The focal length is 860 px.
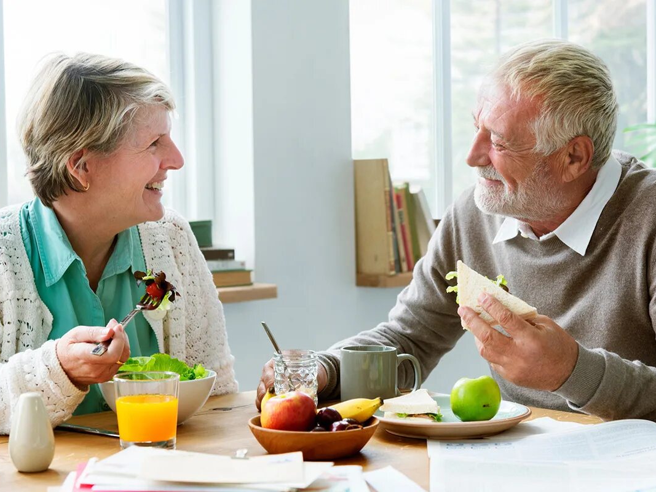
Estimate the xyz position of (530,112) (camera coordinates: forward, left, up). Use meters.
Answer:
(1.81, -0.43, 0.28)

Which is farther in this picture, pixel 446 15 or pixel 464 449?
pixel 446 15

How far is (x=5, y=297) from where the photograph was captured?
1617mm

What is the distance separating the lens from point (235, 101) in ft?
9.74

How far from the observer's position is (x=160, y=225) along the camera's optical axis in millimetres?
1944

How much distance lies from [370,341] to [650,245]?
618 mm

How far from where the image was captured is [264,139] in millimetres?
2957

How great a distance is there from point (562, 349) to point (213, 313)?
835mm

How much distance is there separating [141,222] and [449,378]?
2.08 metres

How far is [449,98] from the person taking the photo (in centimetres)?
371

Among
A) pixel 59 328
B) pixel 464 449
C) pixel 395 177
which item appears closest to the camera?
pixel 464 449

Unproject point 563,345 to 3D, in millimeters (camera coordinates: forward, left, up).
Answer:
(1393, -383, -163)

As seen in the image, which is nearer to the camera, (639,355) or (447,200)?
(639,355)

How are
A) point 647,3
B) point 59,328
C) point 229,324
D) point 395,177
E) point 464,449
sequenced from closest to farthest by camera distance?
point 464,449 < point 59,328 < point 229,324 < point 395,177 < point 647,3

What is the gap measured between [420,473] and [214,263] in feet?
5.52

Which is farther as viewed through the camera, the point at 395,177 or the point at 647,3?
the point at 647,3

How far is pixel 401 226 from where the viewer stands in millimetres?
3318

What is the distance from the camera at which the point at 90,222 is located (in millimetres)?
1827

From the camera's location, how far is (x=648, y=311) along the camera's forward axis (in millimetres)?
1709

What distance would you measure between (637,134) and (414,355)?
2.87m

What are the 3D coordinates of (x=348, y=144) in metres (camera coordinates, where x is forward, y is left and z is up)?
(3.25, -0.08, 0.38)

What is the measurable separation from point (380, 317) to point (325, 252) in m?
0.38

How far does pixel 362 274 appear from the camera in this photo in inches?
129
